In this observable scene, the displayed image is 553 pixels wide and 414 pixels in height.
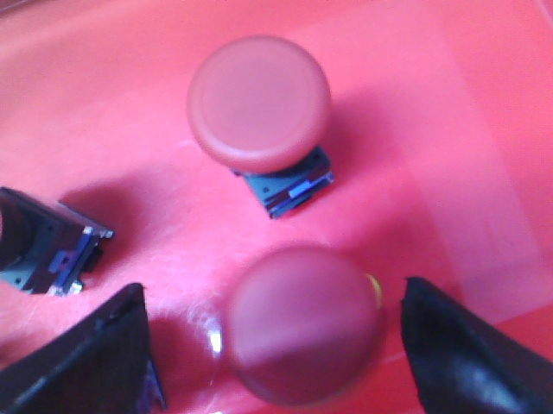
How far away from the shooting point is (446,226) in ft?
0.57

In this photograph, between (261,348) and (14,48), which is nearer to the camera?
(261,348)

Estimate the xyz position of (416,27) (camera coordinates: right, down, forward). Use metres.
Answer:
(0.064, -0.077, 0.194)

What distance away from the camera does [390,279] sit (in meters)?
0.17

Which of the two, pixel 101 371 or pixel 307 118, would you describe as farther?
pixel 307 118

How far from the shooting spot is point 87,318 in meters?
0.09

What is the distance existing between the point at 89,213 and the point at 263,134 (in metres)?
0.11

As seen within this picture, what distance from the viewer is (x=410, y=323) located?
10.9cm

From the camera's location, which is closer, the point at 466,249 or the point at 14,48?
the point at 466,249

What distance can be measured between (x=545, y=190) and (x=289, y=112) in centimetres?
12.4

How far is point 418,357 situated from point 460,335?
2.3 cm

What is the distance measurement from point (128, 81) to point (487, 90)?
161 mm

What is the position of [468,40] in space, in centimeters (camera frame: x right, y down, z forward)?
(8.6, -6.9, 19.0)

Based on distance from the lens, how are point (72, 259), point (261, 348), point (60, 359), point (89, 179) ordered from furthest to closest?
point (89, 179) → point (72, 259) → point (261, 348) → point (60, 359)

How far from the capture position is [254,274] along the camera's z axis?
0.333 ft

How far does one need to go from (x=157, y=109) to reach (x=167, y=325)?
9.6 centimetres

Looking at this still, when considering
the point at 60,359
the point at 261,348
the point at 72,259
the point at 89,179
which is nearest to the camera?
the point at 60,359

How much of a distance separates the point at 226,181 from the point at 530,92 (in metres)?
0.14

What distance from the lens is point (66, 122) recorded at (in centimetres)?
19.9

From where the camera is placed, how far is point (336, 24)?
0.20 metres

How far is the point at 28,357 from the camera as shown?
0.256 ft

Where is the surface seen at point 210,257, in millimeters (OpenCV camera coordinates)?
(-27, 26, 180)

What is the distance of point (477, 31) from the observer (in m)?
0.19
